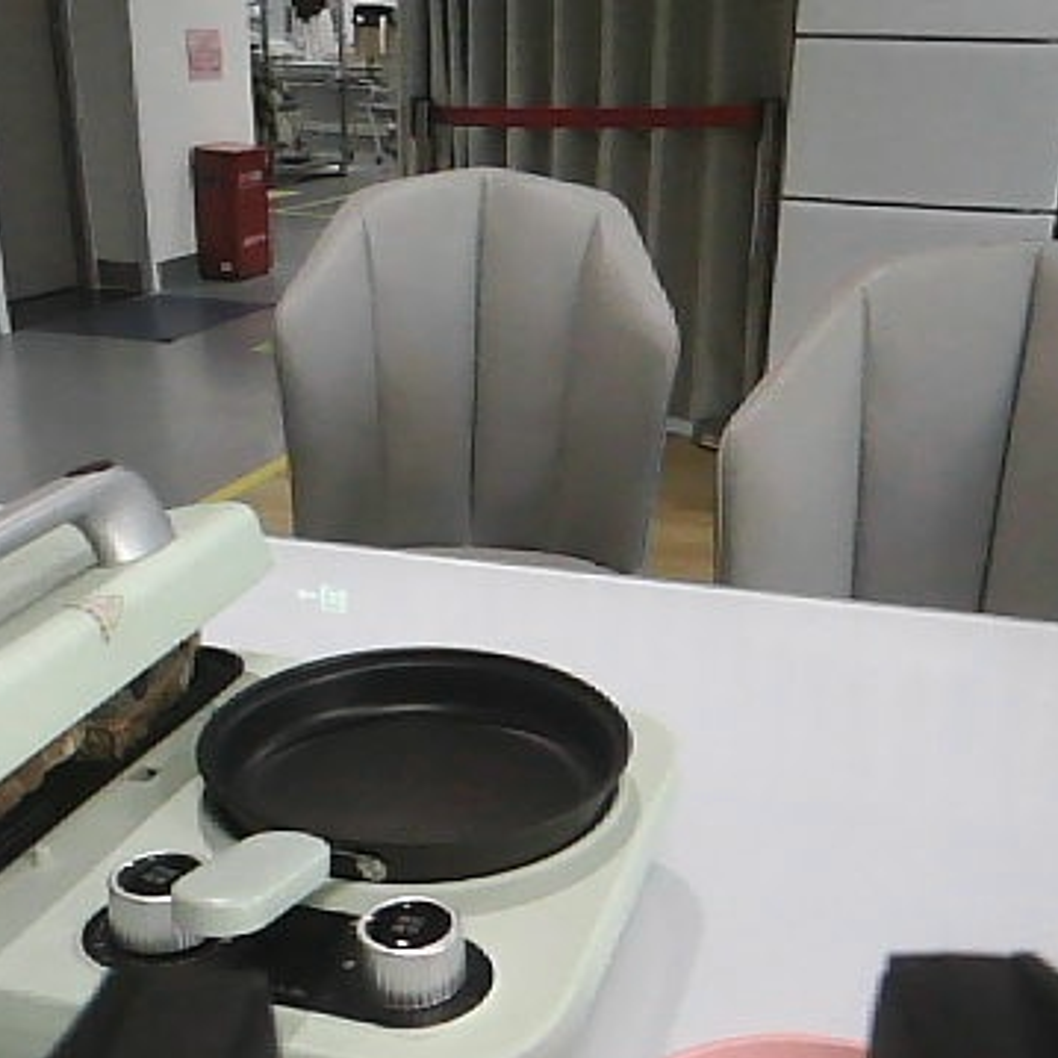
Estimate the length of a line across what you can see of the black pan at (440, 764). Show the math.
Actual size: about 15.6 cm
Edge pixels: (198, 766), (623, 766)
Apparent size = 623 - 198 = 425 px
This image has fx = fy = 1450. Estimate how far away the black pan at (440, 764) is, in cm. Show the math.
Depth = focal length * actual size / apparent size = 1450 * 15.6 / 425 = 53.2 cm
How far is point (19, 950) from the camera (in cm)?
45.6
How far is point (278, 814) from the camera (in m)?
0.51
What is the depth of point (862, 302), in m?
1.30
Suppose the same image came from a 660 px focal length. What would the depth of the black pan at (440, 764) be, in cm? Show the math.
Depth = focal length * actual size / apparent size = 660 * 15.6 / 425 = 24.2 cm
